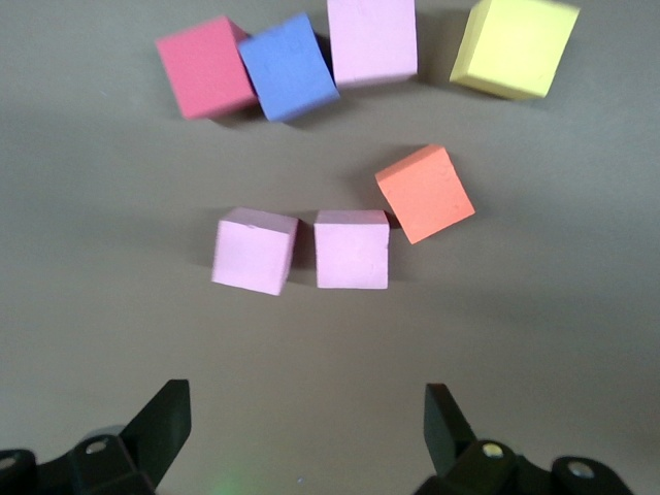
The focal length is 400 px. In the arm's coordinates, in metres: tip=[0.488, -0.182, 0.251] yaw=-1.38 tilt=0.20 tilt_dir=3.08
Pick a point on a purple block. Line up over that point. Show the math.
Purple block: pixel (352, 237)
Spot straight below the gripper: (332, 261)
Gap right in the picture ≈ 0.018 m
Gap up in the picture ≈ 0.021 m
Picture right, in the arm's axes = (cos(yaw), sin(yaw)) = (cos(-1.38), sin(-1.38)) = (0.190, -0.982)
Picture up, in the arm's axes = (-sin(yaw), cos(yaw)) = (0.982, 0.190)
Move = gap right × picture right + gap up × picture up = 0.018 × (0.190, -0.982) + 0.021 × (0.982, 0.190) = (0.024, -0.014) m
New position = tip + move = (0.488, -0.182) + (0.024, -0.014) = (0.512, -0.196) m
Length of the move = √(0.024² + (-0.014)²) = 0.028 m
Lined up before moving (within 0.02 m)? 0.028 ≥ 0.02, so no
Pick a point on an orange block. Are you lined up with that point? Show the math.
Orange block: pixel (423, 190)
Spot straight below the gripper: (332, 261)
Gap right in the picture ≈ 0.077 m
Gap up in the picture ≈ 0.062 m
Picture right, in the arm's axes = (cos(yaw), sin(yaw)) = (cos(-1.38), sin(-1.38)) = (0.190, -0.982)
Picture up, in the arm's axes = (-sin(yaw), cos(yaw)) = (0.982, 0.190)
Move = gap right × picture right + gap up × picture up = 0.077 × (0.190, -0.982) + 0.062 × (0.982, 0.190) = (0.076, -0.064) m
New position = tip + move = (0.488, -0.182) + (0.076, -0.064) = (0.564, -0.246) m
Length of the move = √(0.076² + (-0.064)²) = 0.099 m
Lined up (within 0.02 m)? 0.099 ≥ 0.02, so no
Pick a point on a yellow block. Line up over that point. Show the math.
Yellow block: pixel (517, 38)
Spot straight below the gripper: (332, 261)
Gap right in the picture ≈ 0.141 m
Gap up in the picture ≈ 0.173 m
Picture right, in the arm's axes = (cos(yaw), sin(yaw)) = (cos(-1.38), sin(-1.38)) = (0.190, -0.982)
Picture up, in the arm's axes = (-sin(yaw), cos(yaw)) = (0.982, 0.190)
Move = gap right × picture right + gap up × picture up = 0.141 × (0.190, -0.982) + 0.173 × (0.982, 0.190) = (0.197, -0.106) m
New position = tip + move = (0.488, -0.182) + (0.197, -0.106) = (0.685, -0.288) m
Length of the move = √(0.197² + (-0.106)²) = 0.224 m
Lined up before moving (within 0.02 m)? 0.224 ≥ 0.02, so no
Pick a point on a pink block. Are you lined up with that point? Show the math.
Pink block: pixel (200, 57)
Spot straight below the gripper: (332, 261)
Gap right in the picture ≈ -0.098 m
Gap up in the picture ≈ 0.168 m
Picture right, in the arm's axes = (cos(yaw), sin(yaw)) = (cos(-1.38), sin(-1.38)) = (0.190, -0.982)
Picture up, in the arm's axes = (-sin(yaw), cos(yaw)) = (0.982, 0.190)
Move = gap right × picture right + gap up × picture up = -0.098 × (0.190, -0.982) + 0.168 × (0.982, 0.190) = (0.146, 0.128) m
New position = tip + move = (0.488, -0.182) + (0.146, 0.128) = (0.634, -0.054) m
Length of the move = √(0.146² + 0.128²) = 0.194 m
Lined up (within 0.02 m)? 0.194 ≥ 0.02, so no
